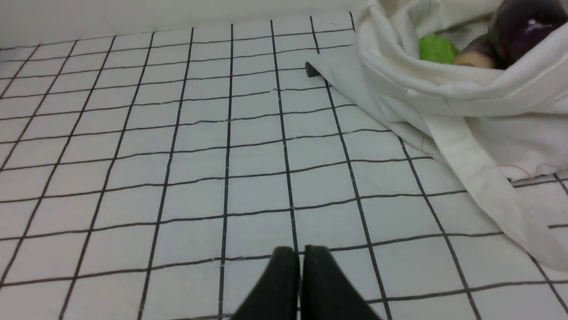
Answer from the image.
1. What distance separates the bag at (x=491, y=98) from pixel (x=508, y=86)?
About 11 mm.
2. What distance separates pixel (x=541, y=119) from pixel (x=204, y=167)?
About 237 mm.
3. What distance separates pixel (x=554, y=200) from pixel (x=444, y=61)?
About 128 mm.
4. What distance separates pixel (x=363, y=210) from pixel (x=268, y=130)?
About 119 mm.
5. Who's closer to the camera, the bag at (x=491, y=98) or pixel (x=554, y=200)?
The bag at (x=491, y=98).
